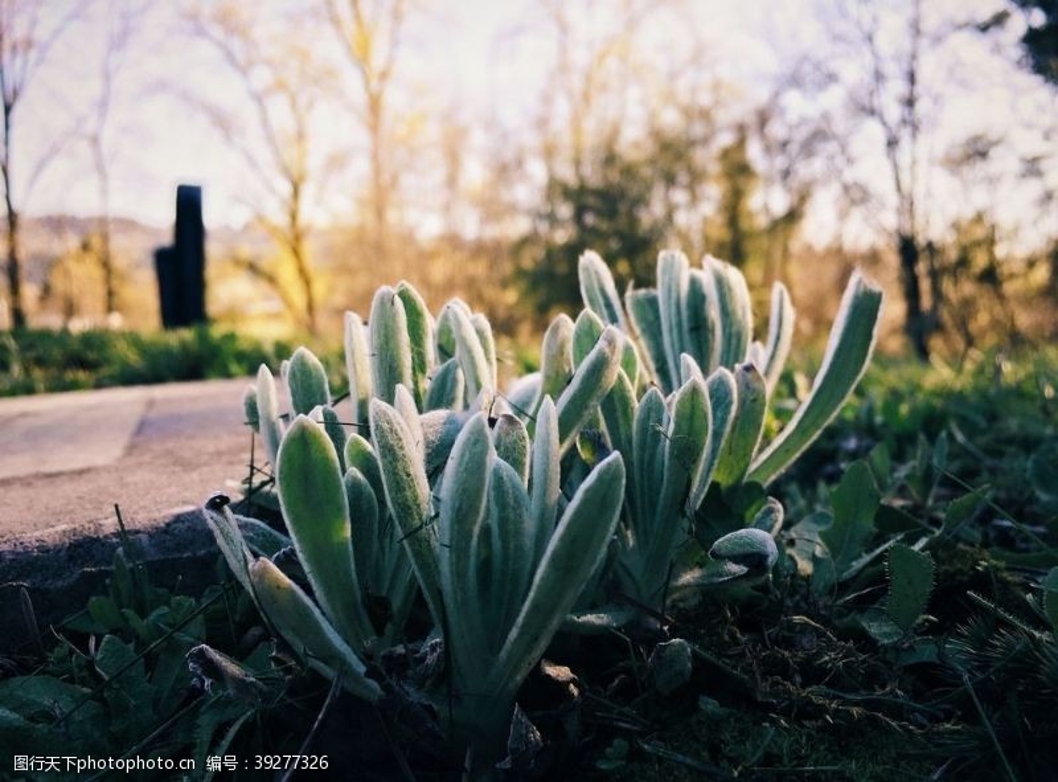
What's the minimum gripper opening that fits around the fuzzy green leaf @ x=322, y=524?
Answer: Approx. 2.2 centimetres
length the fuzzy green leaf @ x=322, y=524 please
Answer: Approx. 8.5 centimetres
